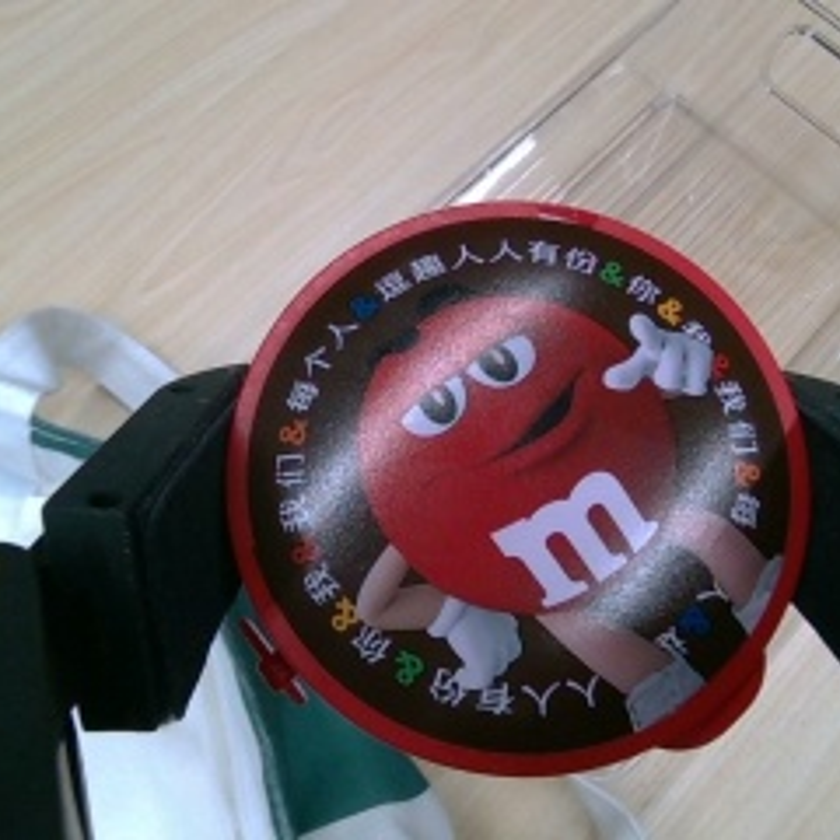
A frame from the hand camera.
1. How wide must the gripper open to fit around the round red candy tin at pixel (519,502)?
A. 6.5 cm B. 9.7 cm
A. 6.5 cm
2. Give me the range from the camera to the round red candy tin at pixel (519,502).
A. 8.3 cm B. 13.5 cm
A. 8.3 cm
